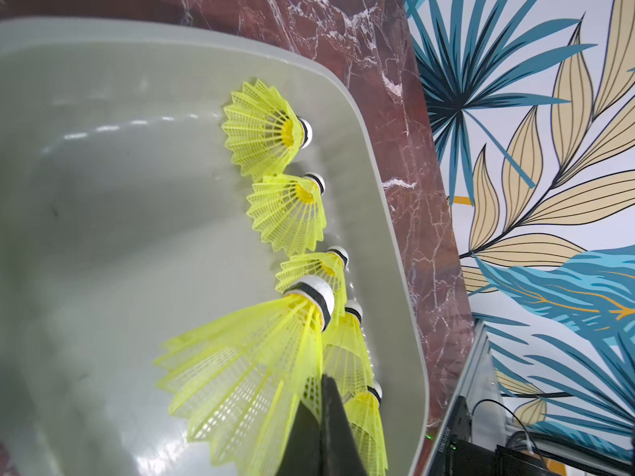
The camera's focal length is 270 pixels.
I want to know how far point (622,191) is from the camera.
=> Roughly 430 mm
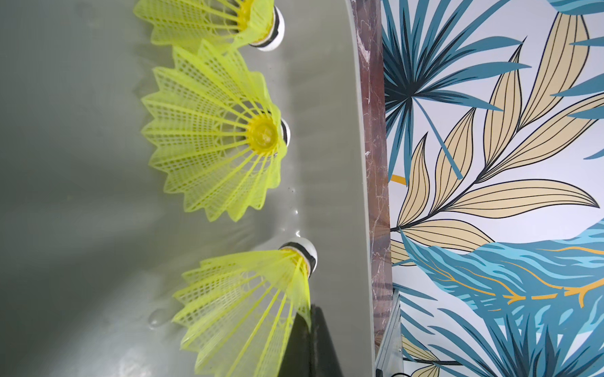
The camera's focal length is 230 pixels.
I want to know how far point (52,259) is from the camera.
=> Roughly 79 mm
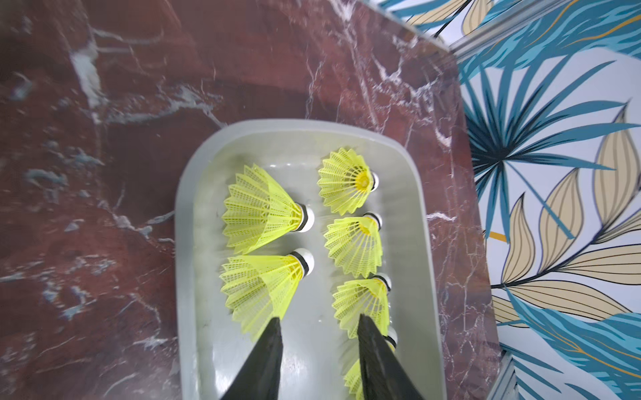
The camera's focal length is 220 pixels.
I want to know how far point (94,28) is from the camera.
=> Roughly 157 mm
